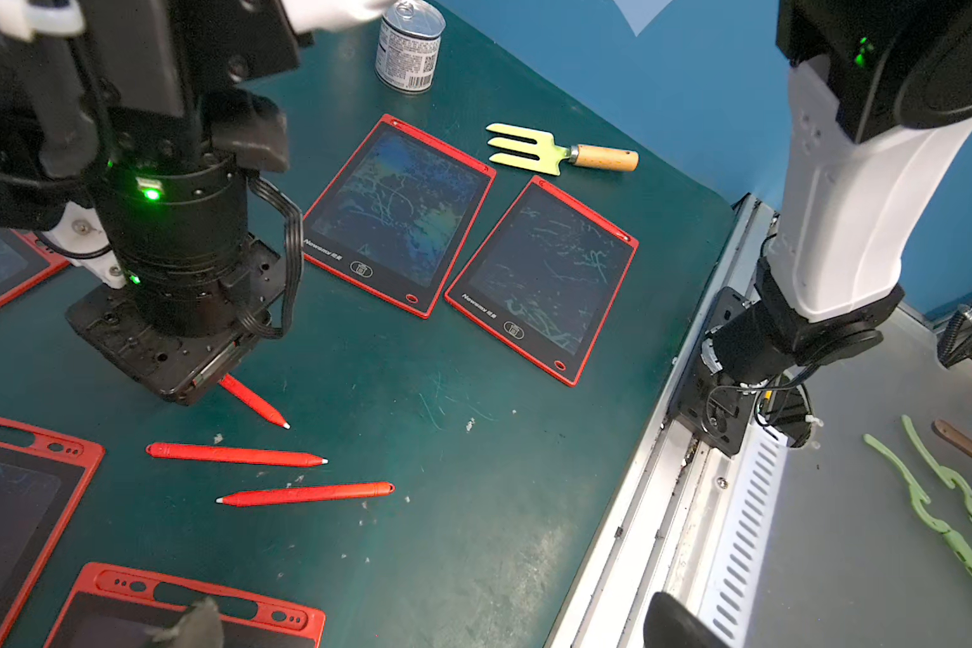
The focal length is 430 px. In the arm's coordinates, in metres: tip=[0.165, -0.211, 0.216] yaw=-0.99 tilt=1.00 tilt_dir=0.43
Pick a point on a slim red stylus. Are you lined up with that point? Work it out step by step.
Slim red stylus: pixel (162, 451)
Where the gripper would land if lowered vertically: (357, 614)
Error right in the picture ≈ -0.135 m
Error up in the picture ≈ 0.088 m
Picture right, in the arm's axes = (cos(yaw), sin(yaw)) = (cos(-0.99), sin(-0.99)) = (0.549, -0.836)
Picture up, in the arm's axes = (-sin(yaw), cos(yaw)) = (0.836, 0.549)
Move = error right × picture right + error up × picture up = -0.135 × (0.549, -0.836) + 0.088 × (0.836, 0.549) = (-0.001, 0.161) m
Target = tip + move = (0.165, -0.211) + (-0.001, 0.161) = (0.164, -0.050) m
Distance to move = √((-0.001)² + 0.161²) = 0.161 m
Lined up (within 0.02 m)? 0.161 ≥ 0.02, so no
